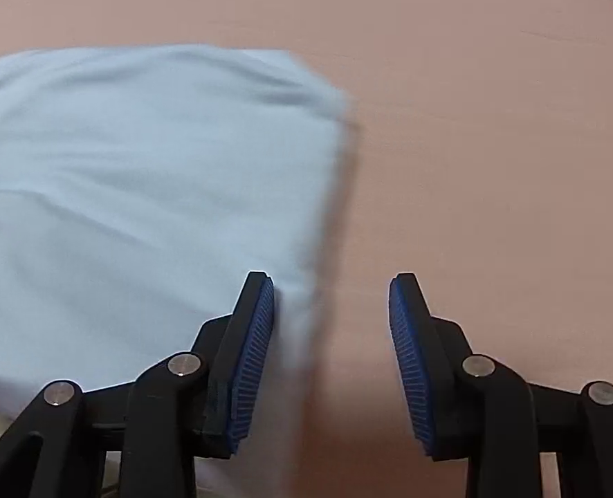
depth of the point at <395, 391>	5.9 inches
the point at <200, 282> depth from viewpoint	5.6 inches
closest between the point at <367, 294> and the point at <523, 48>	the point at <367, 294>
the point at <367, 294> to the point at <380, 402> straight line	1.6 inches
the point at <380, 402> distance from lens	5.9 inches
